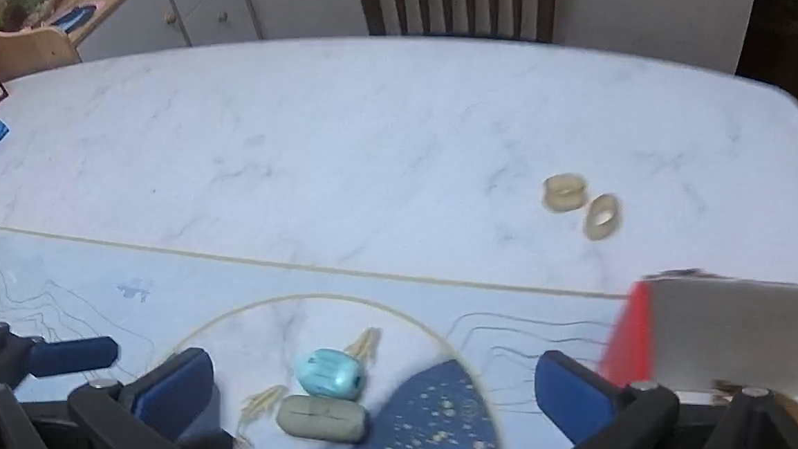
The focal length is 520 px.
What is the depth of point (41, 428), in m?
0.07
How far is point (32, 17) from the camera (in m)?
0.78
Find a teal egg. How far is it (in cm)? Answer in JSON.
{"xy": [328, 373], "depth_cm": 28.8}
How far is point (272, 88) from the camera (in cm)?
51.8
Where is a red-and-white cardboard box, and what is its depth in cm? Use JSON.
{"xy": [666, 344], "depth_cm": 22.5}
